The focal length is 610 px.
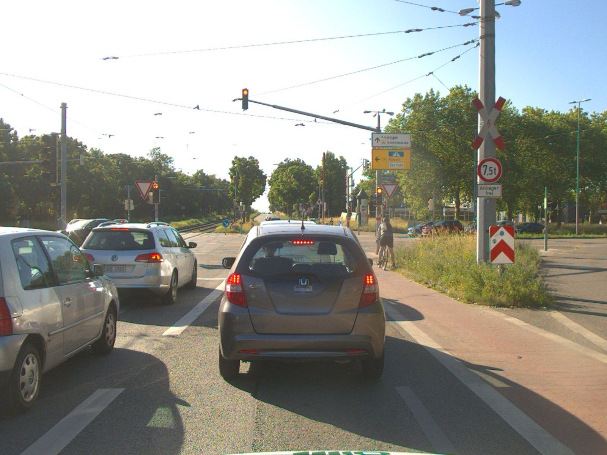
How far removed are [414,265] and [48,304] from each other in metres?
14.6

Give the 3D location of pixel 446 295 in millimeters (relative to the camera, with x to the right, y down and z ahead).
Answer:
(3171, 1442, 13565)

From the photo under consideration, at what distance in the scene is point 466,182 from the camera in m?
73.0

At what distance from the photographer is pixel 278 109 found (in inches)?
1086

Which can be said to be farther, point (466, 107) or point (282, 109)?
point (466, 107)

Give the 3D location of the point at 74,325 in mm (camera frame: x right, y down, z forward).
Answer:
(-2176, 888, 5843)

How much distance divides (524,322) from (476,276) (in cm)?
329

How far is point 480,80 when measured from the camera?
14.9 m

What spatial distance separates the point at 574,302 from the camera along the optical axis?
1273cm

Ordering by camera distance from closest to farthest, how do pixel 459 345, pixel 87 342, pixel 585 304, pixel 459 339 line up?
1. pixel 87 342
2. pixel 459 345
3. pixel 459 339
4. pixel 585 304

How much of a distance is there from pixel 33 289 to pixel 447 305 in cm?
846

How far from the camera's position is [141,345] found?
7766 mm

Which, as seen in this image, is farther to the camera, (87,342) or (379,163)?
(379,163)

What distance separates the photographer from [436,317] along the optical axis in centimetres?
1031

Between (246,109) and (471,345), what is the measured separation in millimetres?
20347

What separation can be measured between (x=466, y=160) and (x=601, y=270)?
181ft

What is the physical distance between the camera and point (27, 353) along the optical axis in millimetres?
4825

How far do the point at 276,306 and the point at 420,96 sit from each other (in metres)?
77.1

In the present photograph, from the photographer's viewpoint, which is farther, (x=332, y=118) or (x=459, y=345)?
(x=332, y=118)

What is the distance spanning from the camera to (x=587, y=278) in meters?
18.2

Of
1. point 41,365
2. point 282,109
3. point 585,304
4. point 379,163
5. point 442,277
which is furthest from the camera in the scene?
point 379,163

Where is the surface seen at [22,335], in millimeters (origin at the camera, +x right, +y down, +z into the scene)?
(-2188, 802, 4792)

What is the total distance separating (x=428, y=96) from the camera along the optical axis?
257 ft
